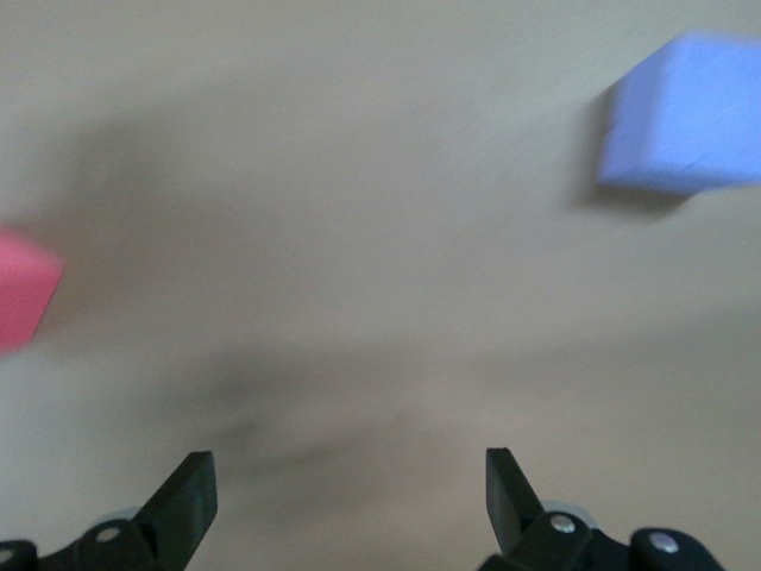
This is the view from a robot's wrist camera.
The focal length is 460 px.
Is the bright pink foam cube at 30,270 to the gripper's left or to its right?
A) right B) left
B
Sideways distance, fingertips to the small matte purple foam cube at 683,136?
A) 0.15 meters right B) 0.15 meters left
A
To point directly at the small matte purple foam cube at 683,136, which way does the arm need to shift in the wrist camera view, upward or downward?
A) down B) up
B
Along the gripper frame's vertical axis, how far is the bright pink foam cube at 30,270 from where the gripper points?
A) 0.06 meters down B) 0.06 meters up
B
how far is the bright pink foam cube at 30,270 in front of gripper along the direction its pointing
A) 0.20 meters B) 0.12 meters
B
